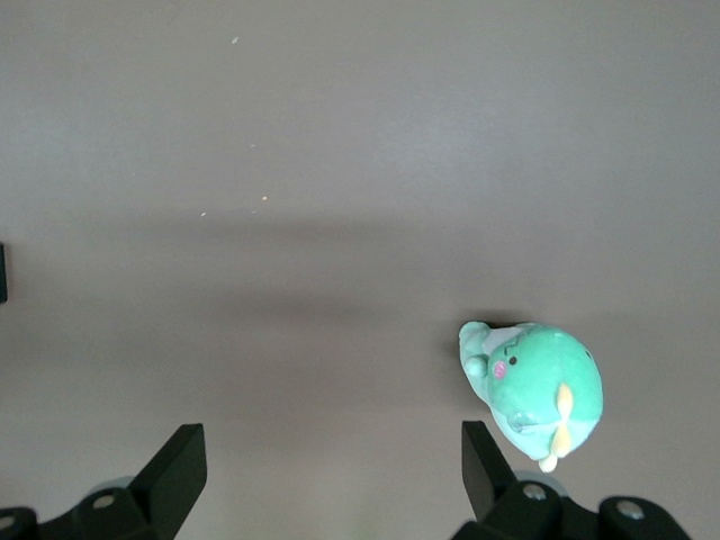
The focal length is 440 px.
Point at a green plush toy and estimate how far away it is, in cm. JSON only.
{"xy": [536, 376], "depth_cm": 37.6}
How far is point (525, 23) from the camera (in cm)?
47.0
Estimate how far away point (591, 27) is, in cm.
46.7
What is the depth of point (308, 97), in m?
0.501
